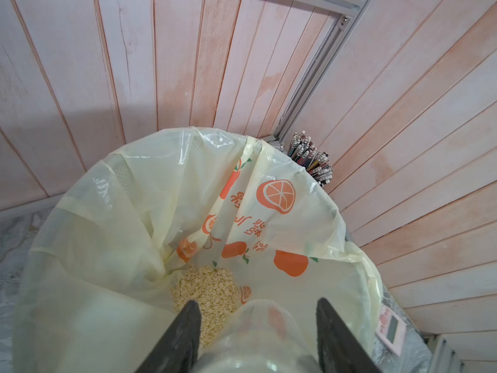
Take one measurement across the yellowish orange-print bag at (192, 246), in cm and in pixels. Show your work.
Physical span ≈ 24.9 cm
Edges: (27, 261), (345, 233)
Span in pixels = sqrt((345 - 27)^2 + (261 - 233)^2) = 319 px
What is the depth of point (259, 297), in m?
0.332
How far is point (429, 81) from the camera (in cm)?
43.3
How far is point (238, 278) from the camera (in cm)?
37.0
